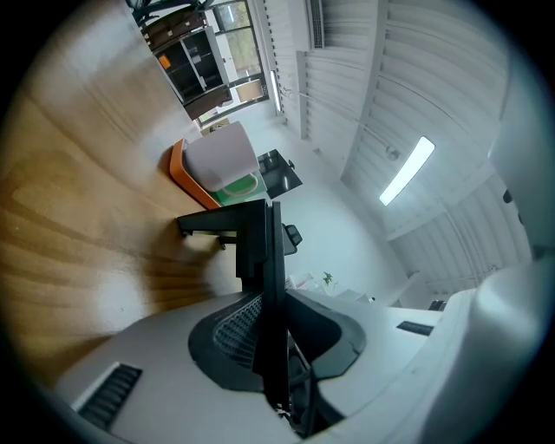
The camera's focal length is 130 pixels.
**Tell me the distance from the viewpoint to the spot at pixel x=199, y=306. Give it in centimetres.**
The camera is 6.8 cm from the spot at pixel x=199, y=306.

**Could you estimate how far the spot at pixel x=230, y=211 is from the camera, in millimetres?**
119 mm from the camera.

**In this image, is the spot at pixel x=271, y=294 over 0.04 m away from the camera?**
Yes

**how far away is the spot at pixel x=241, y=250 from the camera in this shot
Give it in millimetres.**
Estimated at 109 mm.

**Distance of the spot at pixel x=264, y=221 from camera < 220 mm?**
Yes

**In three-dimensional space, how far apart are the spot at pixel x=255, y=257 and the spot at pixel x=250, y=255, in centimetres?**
0.5 cm

